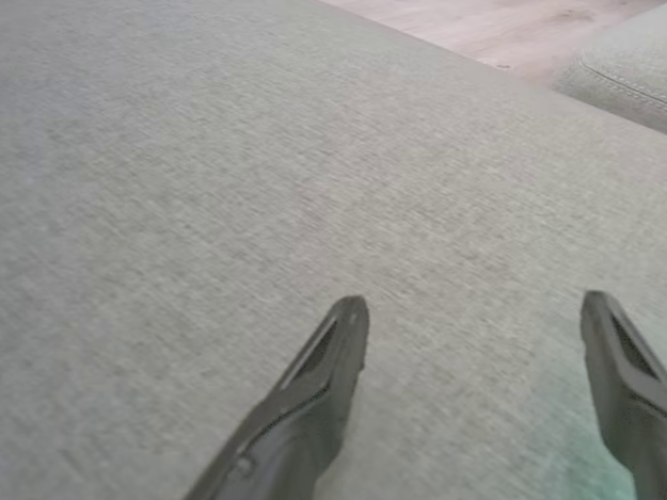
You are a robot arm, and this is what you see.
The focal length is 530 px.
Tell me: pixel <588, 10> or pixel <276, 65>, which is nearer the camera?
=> pixel <276, 65>
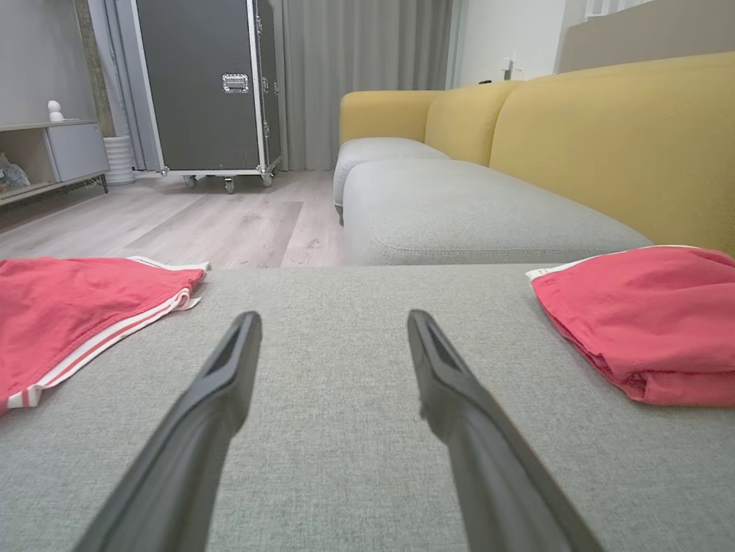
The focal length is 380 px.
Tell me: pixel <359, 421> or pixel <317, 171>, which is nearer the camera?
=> pixel <359, 421>
